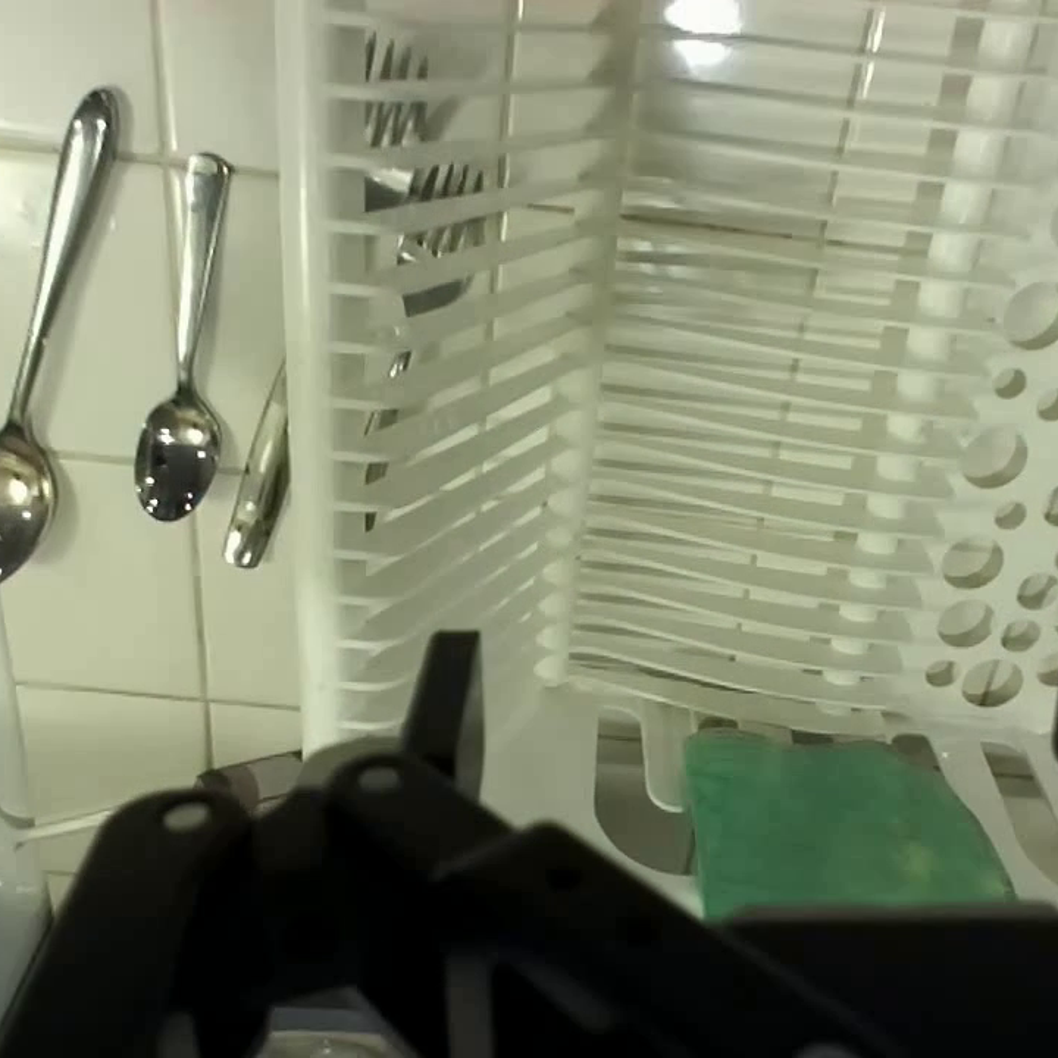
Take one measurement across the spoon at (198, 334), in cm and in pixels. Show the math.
Actual span ~ 12.9 cm
Edge pixels: (166, 520), (228, 167)
Span in the image = sqrt((228 - 166)**2 + (520 - 167)**2) = 358 px
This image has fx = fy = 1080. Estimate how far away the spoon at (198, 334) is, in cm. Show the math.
Distance from the camera = focal length * actual span / span in the image = 1080 * 12.9 / 358 = 38.9 cm
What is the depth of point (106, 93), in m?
0.348
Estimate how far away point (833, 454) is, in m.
0.406
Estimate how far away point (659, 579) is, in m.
0.429
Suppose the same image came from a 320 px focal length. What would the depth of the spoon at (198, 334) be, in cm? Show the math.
Distance from the camera = focal length * actual span / span in the image = 320 * 12.9 / 358 = 11.5 cm
